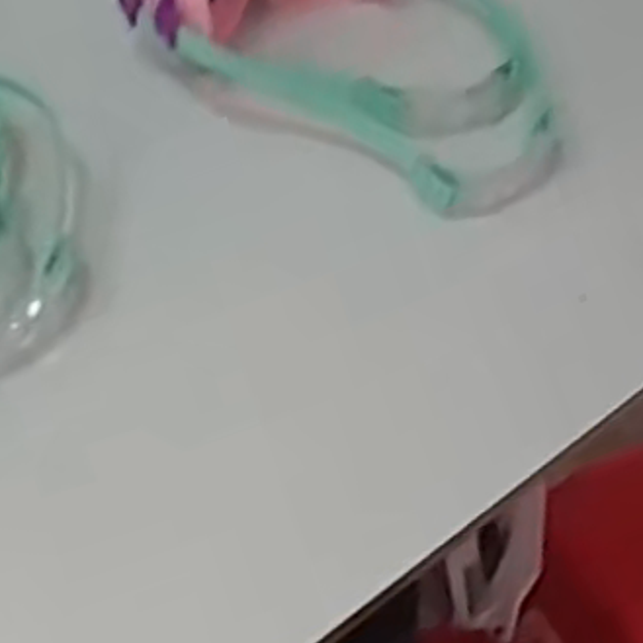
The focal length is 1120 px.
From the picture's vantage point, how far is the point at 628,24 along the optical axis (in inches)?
37.36

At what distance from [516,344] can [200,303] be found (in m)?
0.294

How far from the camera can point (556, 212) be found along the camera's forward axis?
1.027 meters

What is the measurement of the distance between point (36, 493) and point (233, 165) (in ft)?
1.087

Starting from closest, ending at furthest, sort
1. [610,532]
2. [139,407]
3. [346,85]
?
[346,85]
[610,532]
[139,407]

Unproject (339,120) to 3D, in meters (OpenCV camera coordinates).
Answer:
(0.008, -0.092, 0.531)

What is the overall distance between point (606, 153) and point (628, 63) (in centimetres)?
9.0

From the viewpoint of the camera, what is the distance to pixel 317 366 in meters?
1.004

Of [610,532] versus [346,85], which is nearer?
[346,85]

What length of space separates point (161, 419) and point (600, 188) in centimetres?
44.2

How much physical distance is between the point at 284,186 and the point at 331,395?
0.188 metres

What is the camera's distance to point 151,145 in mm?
960

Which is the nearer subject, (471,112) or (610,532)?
(471,112)

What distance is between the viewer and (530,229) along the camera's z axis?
102.6 cm

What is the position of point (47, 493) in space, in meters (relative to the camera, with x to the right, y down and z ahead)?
(-0.238, 0.150, 0.961)

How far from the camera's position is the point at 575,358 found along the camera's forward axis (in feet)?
3.474

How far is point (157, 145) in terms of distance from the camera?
963 mm

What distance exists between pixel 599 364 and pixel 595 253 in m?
0.105

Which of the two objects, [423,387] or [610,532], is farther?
[423,387]

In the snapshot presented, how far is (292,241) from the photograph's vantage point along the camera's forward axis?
99.4 centimetres

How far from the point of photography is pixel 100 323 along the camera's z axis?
98.8cm

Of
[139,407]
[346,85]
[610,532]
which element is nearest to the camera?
[346,85]

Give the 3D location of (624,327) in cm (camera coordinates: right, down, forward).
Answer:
(27.8, 0.7, 104.7)
